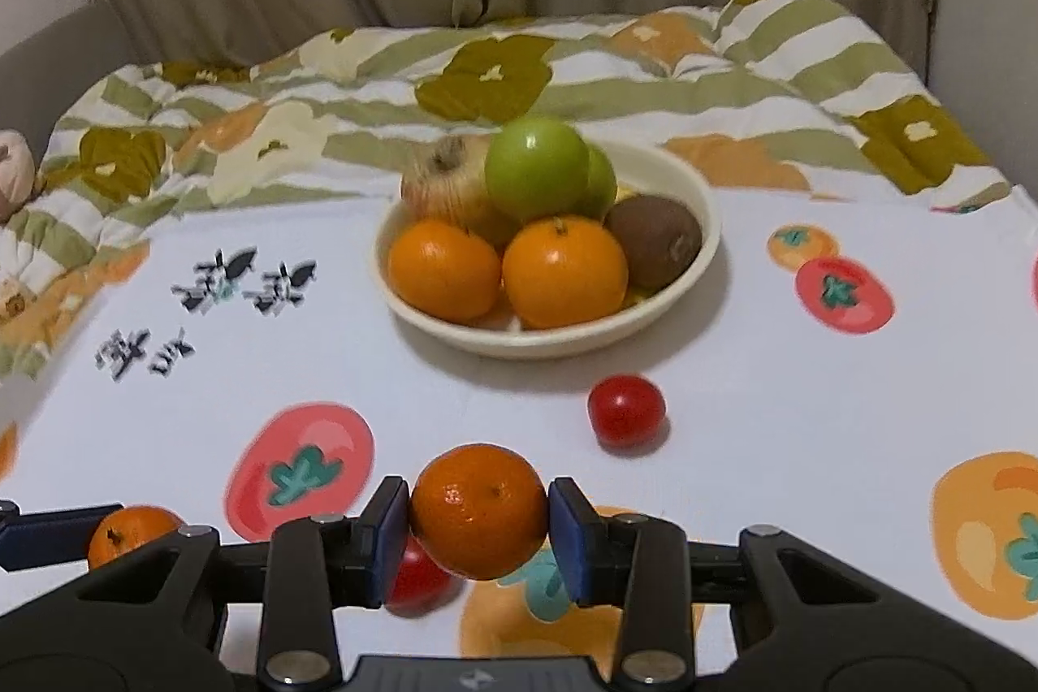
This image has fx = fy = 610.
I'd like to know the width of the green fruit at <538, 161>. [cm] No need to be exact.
Maybe 5 centimeters.
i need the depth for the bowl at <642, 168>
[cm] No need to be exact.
I'd estimate 37 centimeters.
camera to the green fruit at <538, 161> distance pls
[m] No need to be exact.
I'd say 0.29 meters.
